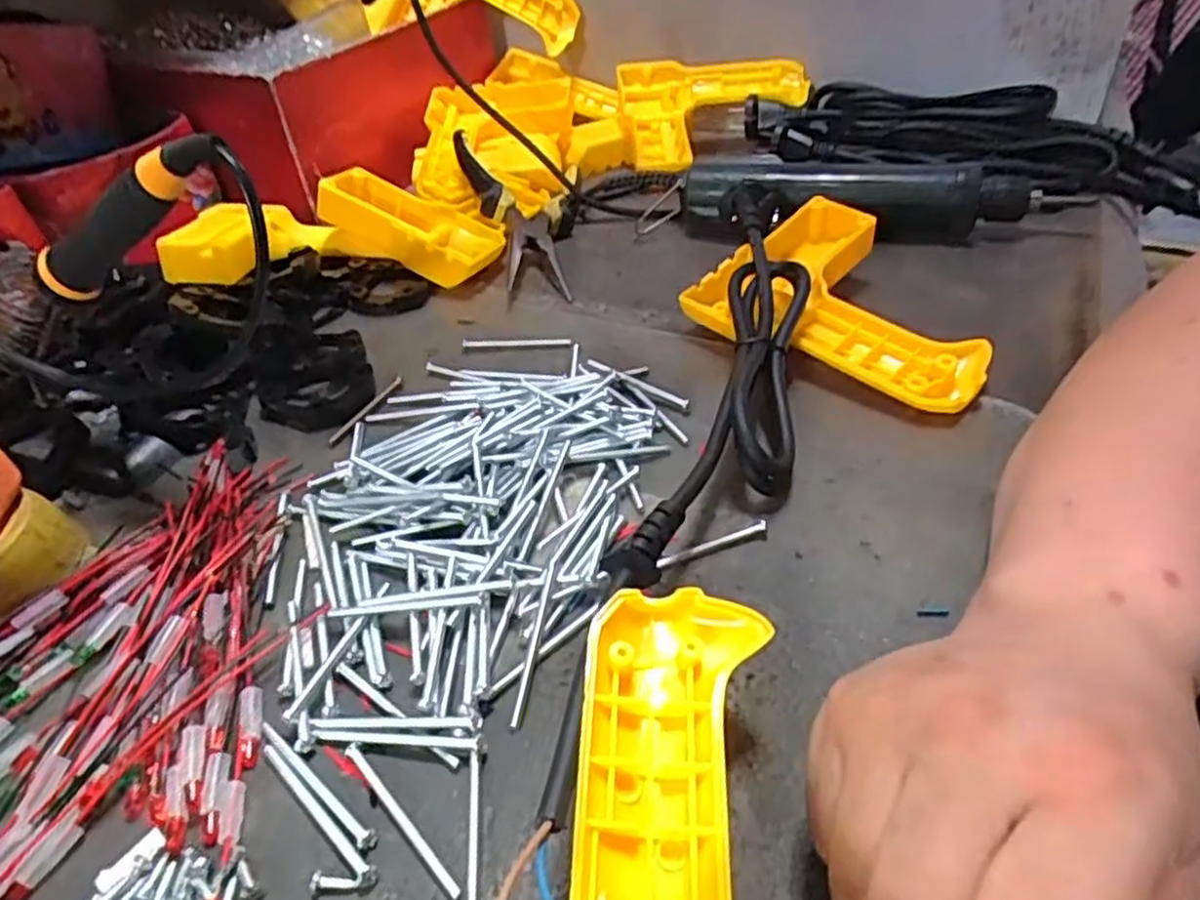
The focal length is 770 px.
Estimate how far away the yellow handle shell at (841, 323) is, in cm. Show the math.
Edges: (701, 277), (985, 384)
Real size ≈ 16.4 cm
Size in pixels = √((985 − 701)² + (384 − 277)²) = 303 px
Distance from the camera = focal length × real size ÷ size in pixels = 770 × 16.4 ÷ 303 = 41.7 cm
